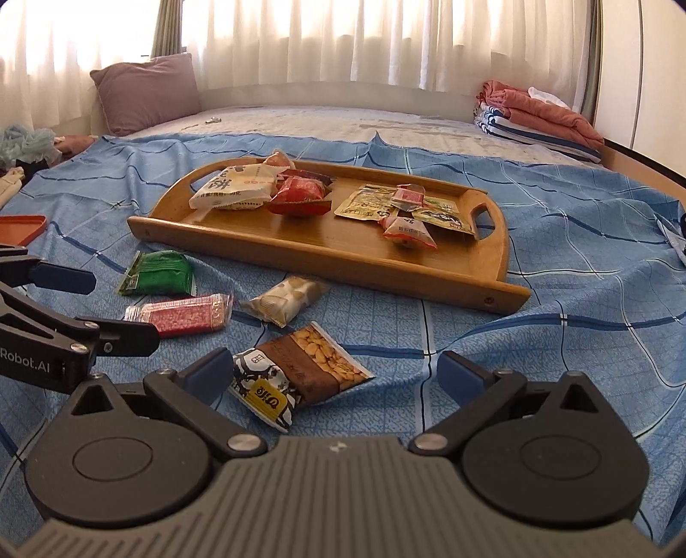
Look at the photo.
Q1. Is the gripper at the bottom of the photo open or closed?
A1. The gripper is open.

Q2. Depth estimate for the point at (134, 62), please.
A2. about 43.2 in

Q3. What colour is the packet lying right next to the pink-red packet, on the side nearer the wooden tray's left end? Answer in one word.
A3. Green

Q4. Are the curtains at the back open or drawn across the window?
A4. Drawn across the window

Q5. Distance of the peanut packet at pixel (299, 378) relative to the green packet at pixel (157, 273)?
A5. about 6.0 in

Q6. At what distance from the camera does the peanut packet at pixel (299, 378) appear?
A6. about 6.1 in

